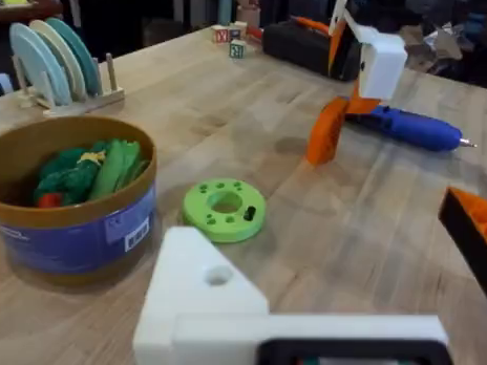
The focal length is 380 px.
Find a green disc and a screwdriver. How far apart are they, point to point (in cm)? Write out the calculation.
Green disc: at (224, 202), depth ~ 42.5 cm
Screwdriver: at (422, 130), depth ~ 57.0 cm
Gap in the image plane ~ 29.7 cm
Depth gap = 57.0 - 42.5 = 14.5 cm
Distance = sqrt(gap in the image plane**2 + depth gap**2) = sqrt(29.7**2 + 14.5**2) = 33.1 cm
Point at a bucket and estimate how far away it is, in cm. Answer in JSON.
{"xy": [77, 242], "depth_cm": 26.5}
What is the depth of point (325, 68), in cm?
79.0
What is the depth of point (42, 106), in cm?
56.8
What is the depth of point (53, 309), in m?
0.304
